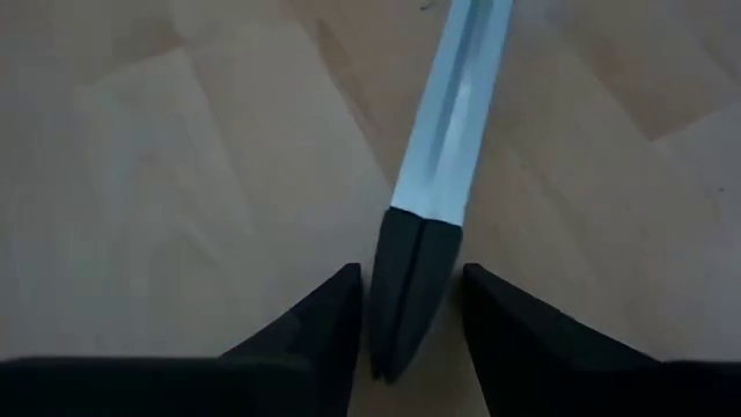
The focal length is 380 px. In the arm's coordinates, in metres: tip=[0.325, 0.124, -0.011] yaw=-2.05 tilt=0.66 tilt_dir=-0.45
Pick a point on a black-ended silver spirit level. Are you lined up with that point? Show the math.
Black-ended silver spirit level: pixel (434, 174)
Going straight down, the gripper lands at: (410, 275)
Error right in the picture: about 0.004 m
Error up in the picture: about 0.020 m
Picture right, in the arm's axes = (cos(yaw), sin(yaw)) = (cos(-2.05), sin(-2.05)) = (-0.461, -0.887)
Picture up, in the arm's axes = (-sin(yaw), cos(yaw)) = (0.887, -0.461)
Move = error right * picture right + error up * picture up = 0.004 * (-0.461, -0.887) + 0.020 * (0.887, -0.461) = (0.016, -0.013) m
New position = tip + move = (0.325, 0.124) + (0.016, -0.013) = (0.341, 0.111) m
Length of the move = sqrt(0.016^2 + (-0.013)^2) = 0.021 m
Lined up (within 0.02 m)? 0.021 >= 0.02, so no
